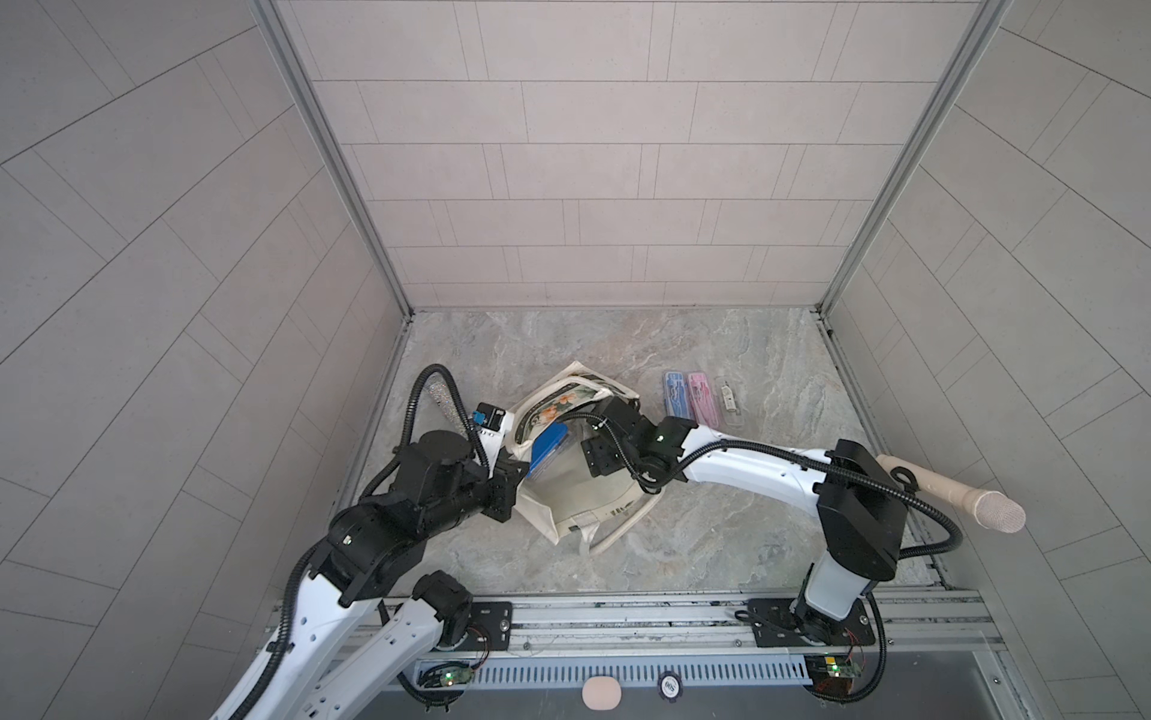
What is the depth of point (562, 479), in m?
0.853
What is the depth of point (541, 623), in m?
0.745
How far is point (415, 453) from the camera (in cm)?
46.1
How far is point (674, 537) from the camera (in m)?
0.831
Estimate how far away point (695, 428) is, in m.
0.596
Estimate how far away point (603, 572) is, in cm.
79.2
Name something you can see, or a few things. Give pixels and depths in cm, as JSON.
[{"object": "clear compass set case", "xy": [729, 400], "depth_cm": 100.9}, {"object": "aluminium rail frame", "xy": [448, 629], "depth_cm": 63.4}]
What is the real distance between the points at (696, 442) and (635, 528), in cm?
35.4
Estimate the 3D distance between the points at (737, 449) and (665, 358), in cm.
57.8
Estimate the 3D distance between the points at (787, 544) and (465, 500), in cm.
61.6
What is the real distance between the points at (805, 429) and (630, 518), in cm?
44.1
